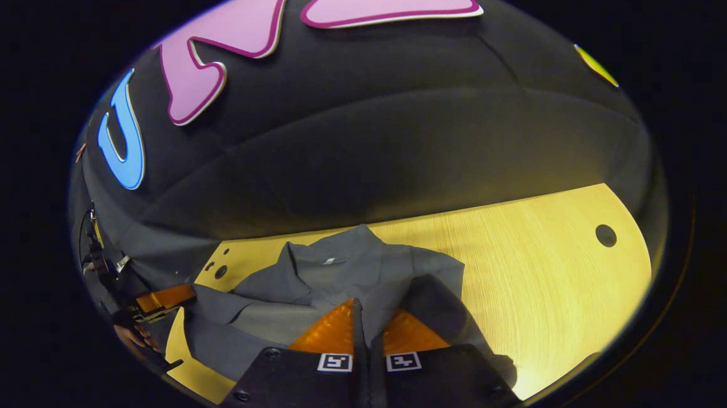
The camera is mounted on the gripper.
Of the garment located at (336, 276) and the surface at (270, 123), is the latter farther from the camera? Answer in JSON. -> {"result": false}
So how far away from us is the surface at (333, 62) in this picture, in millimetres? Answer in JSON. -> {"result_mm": 127}
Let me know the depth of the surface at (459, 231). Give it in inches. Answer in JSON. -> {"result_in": 11.5}
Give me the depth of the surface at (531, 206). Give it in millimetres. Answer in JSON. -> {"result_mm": 262}
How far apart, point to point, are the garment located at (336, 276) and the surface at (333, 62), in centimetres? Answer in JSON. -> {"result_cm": 30.6}
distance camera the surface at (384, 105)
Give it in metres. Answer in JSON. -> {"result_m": 0.167}
